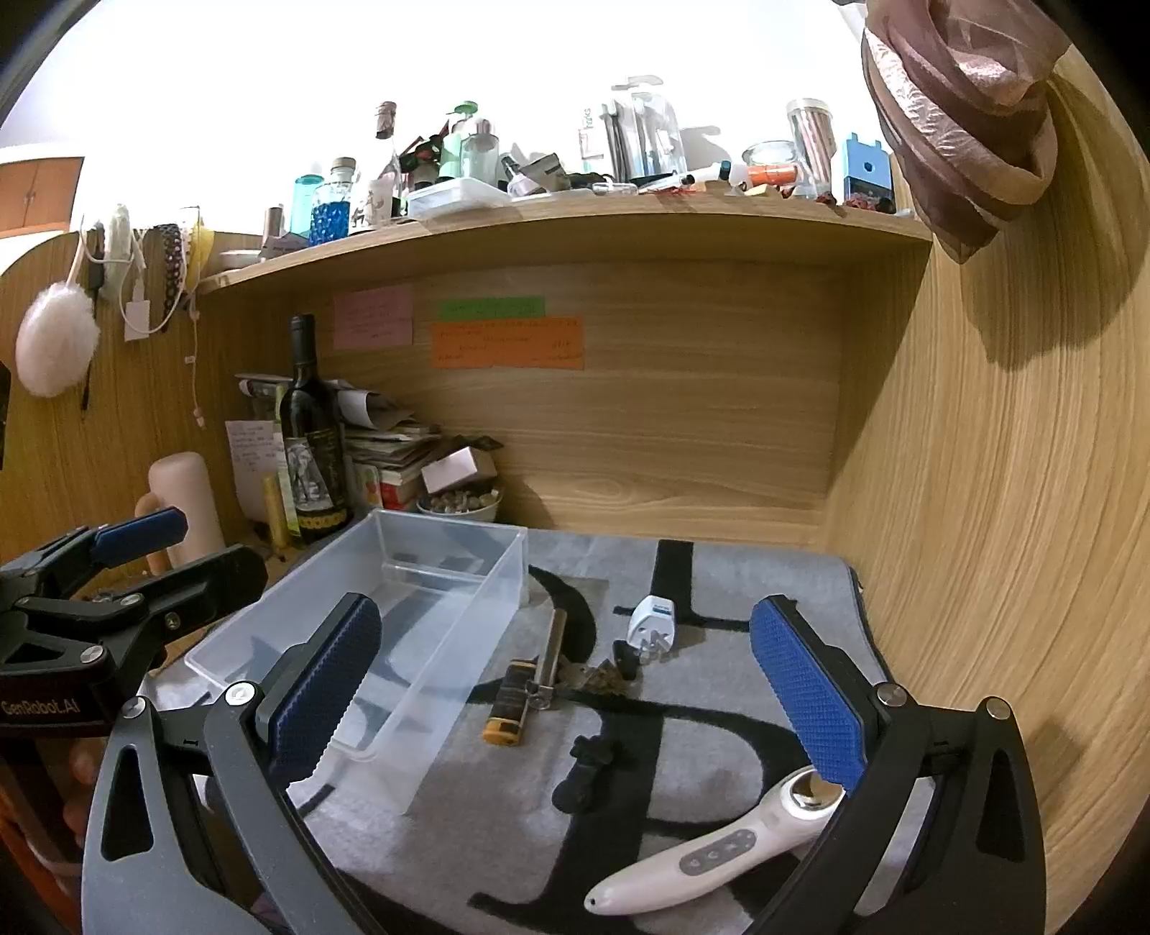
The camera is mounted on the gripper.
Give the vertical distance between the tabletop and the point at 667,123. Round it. Its height is 50 cm.
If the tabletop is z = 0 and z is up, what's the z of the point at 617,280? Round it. Its height is 30 cm.
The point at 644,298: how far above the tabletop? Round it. Its height is 28 cm.
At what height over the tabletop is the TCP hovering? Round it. The tips are 17 cm up.
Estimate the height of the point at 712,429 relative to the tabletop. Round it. Its height is 13 cm.
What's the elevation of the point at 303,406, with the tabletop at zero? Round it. It's 18 cm up.
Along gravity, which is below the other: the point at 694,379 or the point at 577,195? The point at 694,379 is lower.
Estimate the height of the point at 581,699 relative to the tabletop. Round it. Its height is 0 cm.
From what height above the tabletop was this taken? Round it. The camera is at 25 cm.
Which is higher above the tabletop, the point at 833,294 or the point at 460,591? It's the point at 833,294.
